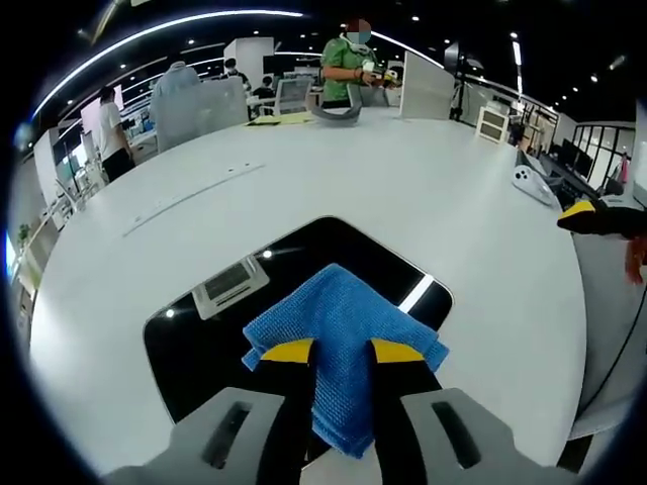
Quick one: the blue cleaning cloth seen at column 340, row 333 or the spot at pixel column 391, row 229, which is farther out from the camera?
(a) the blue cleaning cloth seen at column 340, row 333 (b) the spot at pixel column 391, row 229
(b) the spot at pixel column 391, row 229
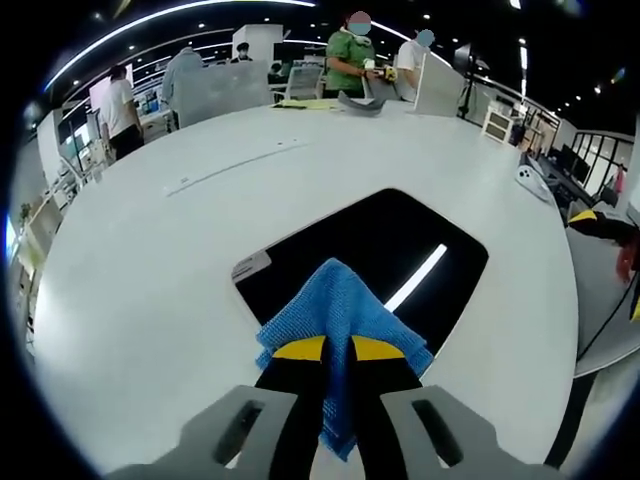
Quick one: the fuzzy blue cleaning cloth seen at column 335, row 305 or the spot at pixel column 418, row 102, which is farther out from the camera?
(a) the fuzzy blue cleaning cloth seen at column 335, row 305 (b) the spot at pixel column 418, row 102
(b) the spot at pixel column 418, row 102
